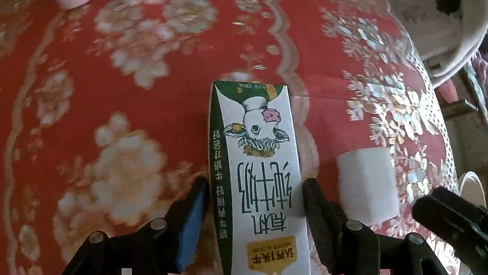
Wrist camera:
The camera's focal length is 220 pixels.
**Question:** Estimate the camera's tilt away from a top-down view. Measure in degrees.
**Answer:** 21 degrees

